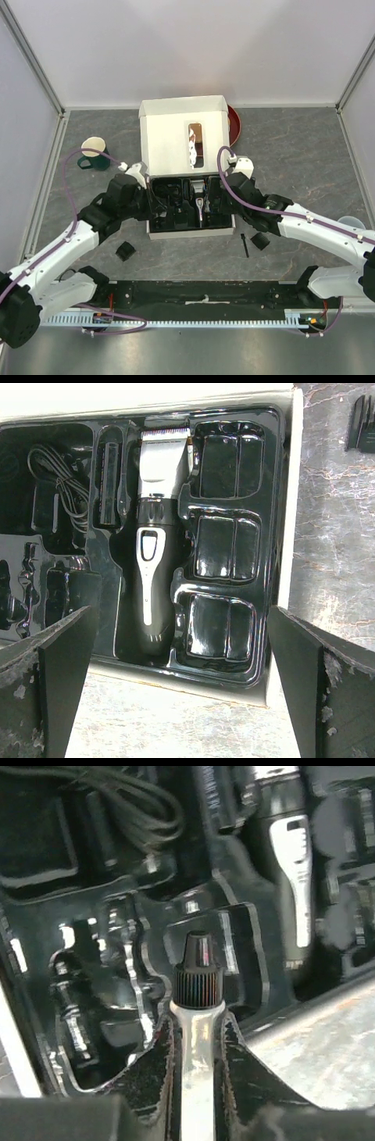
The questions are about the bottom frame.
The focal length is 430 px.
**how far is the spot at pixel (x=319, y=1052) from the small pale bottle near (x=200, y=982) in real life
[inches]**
Estimated: 9 inches.

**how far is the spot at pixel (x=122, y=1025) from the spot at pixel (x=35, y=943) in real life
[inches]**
Estimated: 2 inches.

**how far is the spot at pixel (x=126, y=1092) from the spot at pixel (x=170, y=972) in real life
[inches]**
Estimated: 5 inches.

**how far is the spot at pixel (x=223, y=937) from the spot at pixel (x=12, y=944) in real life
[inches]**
Estimated: 4 inches.

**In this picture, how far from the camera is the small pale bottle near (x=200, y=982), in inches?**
Approximately 5 inches.

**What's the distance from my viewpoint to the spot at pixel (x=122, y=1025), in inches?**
It's about 8 inches away.

